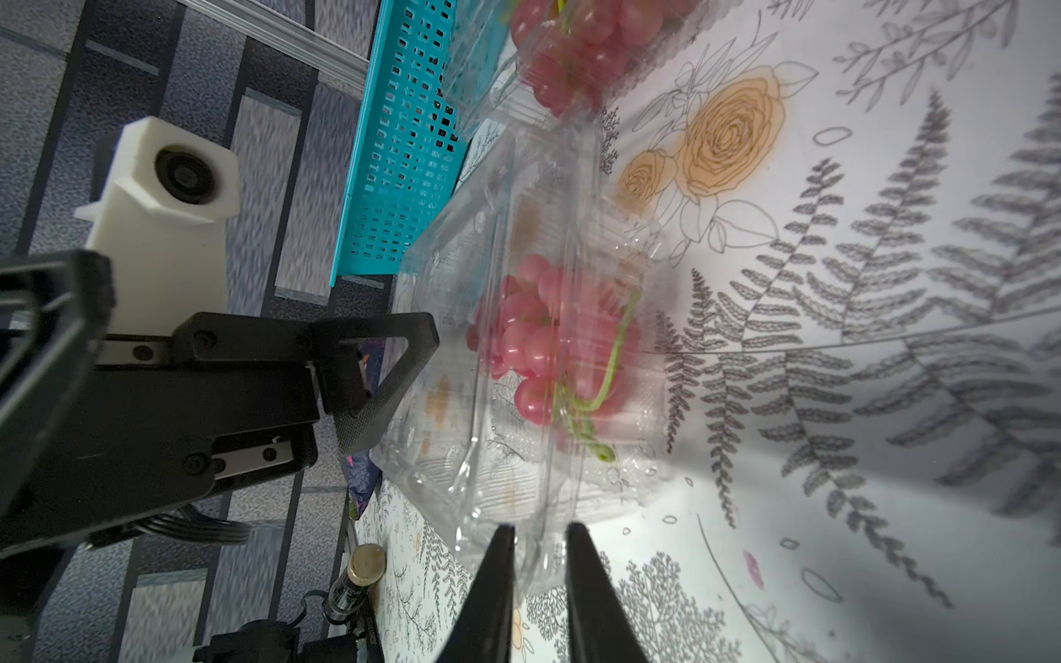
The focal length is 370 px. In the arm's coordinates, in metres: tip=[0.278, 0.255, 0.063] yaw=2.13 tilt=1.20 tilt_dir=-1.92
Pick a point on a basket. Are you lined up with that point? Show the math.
Basket: at (410, 150)
Where the gripper would land, going straight down: (678, 534)
Gap right in the image ≈ -0.230 m
Gap up in the image ≈ 0.316 m
Image right, in the arm's axes = (cos(yaw), sin(yaw)) = (cos(2.13), sin(2.13)) = (-0.531, 0.848)
Image up, in the arm's axes = (-sin(yaw), cos(yaw)) = (-0.848, -0.531)
Move = gap right × image right + gap up × image up = -0.230 × (-0.531, 0.848) + 0.316 × (-0.848, -0.531) = (-0.146, -0.363) m
Target = tip + move = (0.278, 0.255) + (-0.146, -0.363) = (0.132, -0.108) m
Length of the move = √((-0.146)² + (-0.363)²) = 0.391 m
Lined up (within 0.02 m)? 0.391 ≥ 0.02, so no
